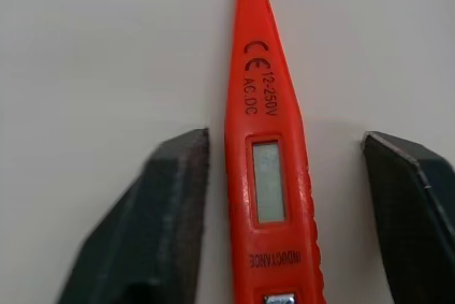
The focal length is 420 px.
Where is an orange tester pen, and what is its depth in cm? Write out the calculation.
Position in the image: (269, 185)
Endpoints: (225, 157), (305, 151)
Apparent size = √((305 - 225)² + (157 - 151)²) = 80 px
Physical size ≈ 1.8 cm
Distance = focal length × physical size / apparent size = 420 × 1.8 / 80 = 9.4 cm
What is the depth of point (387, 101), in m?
0.102
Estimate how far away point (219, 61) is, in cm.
10.5
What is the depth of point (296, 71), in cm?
10.5
